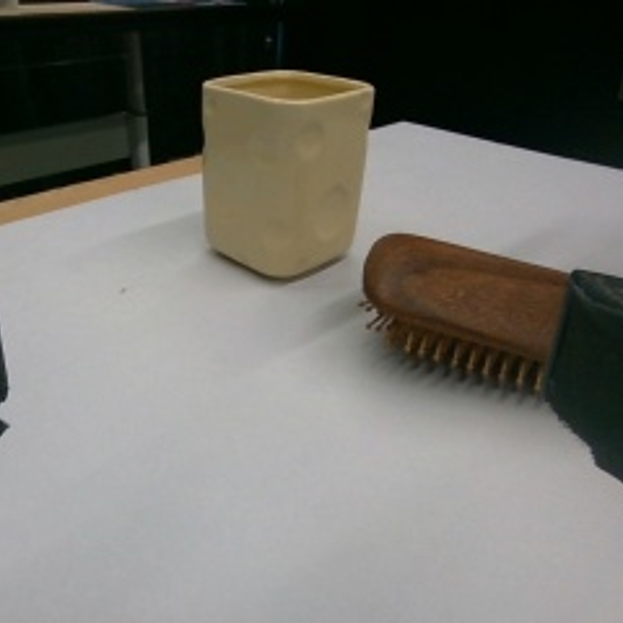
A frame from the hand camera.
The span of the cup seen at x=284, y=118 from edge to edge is 97 mm.
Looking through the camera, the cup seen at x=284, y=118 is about 295 mm away.
